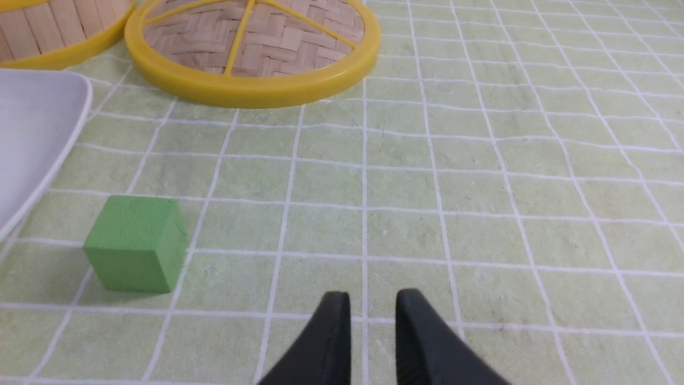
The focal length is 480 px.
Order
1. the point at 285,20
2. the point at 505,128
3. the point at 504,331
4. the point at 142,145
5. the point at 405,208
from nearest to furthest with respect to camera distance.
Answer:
the point at 504,331
the point at 405,208
the point at 142,145
the point at 505,128
the point at 285,20

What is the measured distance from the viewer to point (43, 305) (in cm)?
24.1

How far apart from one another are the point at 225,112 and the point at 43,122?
0.396 feet

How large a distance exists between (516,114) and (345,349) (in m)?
0.344

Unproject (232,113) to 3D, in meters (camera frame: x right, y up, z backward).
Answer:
(-0.091, 0.067, -0.369)

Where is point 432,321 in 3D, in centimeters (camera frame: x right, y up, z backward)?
(1.6, -2.4, -9.7)

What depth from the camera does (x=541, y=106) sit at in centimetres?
40.5

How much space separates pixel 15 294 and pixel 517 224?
0.921 feet

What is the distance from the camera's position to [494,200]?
0.318m

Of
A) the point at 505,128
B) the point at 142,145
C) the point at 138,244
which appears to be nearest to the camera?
the point at 138,244

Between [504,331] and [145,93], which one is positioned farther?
[145,93]

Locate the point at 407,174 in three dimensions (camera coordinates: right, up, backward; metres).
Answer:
(0.039, 0.019, -0.333)

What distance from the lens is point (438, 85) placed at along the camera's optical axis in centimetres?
41.9

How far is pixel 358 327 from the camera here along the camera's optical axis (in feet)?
0.801

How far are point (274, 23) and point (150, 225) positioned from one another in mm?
241

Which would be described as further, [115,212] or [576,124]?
[576,124]

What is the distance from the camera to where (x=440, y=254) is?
283 millimetres

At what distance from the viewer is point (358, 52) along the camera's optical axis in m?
0.418

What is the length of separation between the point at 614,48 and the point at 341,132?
31.8 cm

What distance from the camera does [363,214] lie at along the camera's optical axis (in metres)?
0.302

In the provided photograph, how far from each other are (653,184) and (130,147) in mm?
363

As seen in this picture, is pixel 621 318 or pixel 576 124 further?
pixel 576 124

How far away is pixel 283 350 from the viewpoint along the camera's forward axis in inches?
9.16
